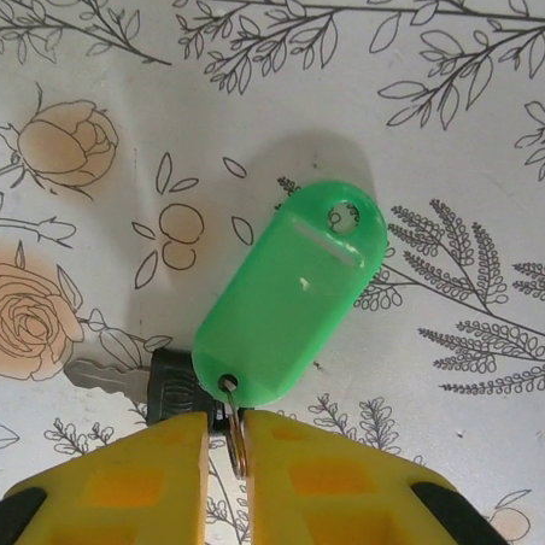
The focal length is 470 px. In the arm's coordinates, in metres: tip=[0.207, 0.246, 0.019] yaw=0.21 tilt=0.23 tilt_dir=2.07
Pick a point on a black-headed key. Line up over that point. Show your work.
Black-headed key: pixel (169, 388)
Spot straight below the gripper: (227, 419)
Gap right in the picture ≈ -0.013 m
Gap up in the picture ≈ 0.007 m
Picture right, in the arm's axes = (cos(yaw), sin(yaw)) = (cos(0.21), sin(0.21)) = (0.978, 0.208)
Picture up, in the arm's axes = (-sin(yaw), cos(yaw)) = (-0.208, 0.978)
Move = gap right · picture right + gap up · picture up = -0.013 · (0.978, 0.208) + 0.007 · (-0.208, 0.978) = (-0.014, 0.004) m
New position = tip + move = (0.207, 0.246) + (-0.014, 0.004) = (0.193, 0.250) m
Length of the move = √((-0.014)² + 0.004²) = 0.015 m
Lined up already (within 0.02 m)? 0.015 < 0.02, so yes
